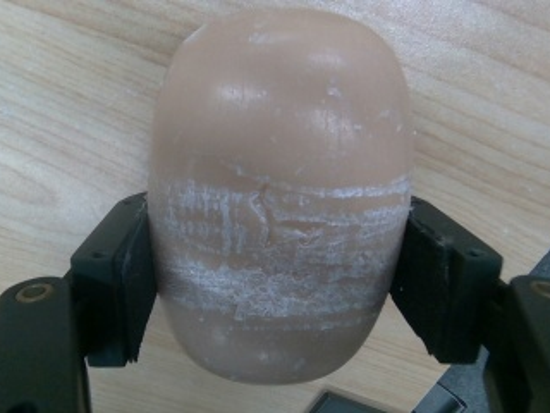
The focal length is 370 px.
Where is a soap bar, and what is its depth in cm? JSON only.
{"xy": [281, 184], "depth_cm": 6.9}
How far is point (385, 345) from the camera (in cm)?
13.4
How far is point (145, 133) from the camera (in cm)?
10.3
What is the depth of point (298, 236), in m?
0.07
